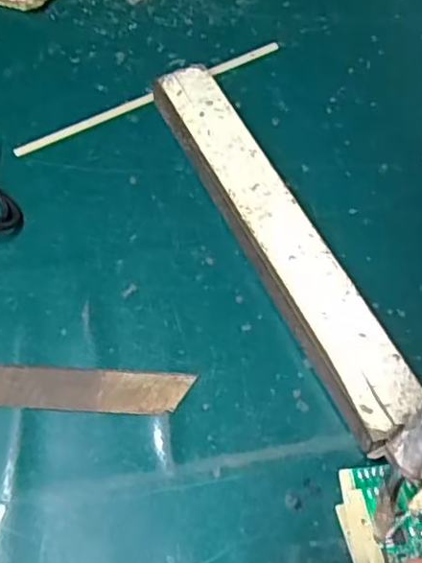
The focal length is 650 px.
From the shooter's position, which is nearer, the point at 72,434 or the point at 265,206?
the point at 72,434

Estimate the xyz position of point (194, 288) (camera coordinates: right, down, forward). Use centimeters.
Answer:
(-0.7, 0.3, 28.1)

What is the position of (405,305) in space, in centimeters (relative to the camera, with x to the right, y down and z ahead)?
(8.2, 1.0, 27.6)

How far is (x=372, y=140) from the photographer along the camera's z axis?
320 mm

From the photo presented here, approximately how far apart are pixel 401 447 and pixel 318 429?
0.215 ft

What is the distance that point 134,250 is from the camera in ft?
0.950

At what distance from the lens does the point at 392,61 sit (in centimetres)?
34.8

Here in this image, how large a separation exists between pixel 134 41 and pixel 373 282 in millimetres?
188

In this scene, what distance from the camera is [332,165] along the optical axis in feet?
1.029

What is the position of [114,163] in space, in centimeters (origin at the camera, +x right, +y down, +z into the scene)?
(-4.7, -5.7, 31.4)

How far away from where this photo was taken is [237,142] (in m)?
0.296

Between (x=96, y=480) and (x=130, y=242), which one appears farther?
(x=130, y=242)

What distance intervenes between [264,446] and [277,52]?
0.705 ft

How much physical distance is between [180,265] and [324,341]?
0.074 meters

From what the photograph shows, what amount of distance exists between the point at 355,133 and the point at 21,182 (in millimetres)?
165

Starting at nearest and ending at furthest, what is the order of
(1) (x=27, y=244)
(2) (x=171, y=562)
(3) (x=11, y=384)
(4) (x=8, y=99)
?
(2) (x=171, y=562) < (3) (x=11, y=384) < (1) (x=27, y=244) < (4) (x=8, y=99)

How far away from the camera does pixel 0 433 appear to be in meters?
0.247

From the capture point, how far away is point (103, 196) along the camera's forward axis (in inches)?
11.96

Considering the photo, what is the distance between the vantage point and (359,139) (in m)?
0.321

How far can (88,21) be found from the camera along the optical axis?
0.363 meters

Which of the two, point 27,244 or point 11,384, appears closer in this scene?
point 11,384

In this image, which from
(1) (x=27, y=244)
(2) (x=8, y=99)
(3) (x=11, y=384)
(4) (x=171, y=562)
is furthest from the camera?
(2) (x=8, y=99)

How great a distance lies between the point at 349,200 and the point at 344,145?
0.034 meters
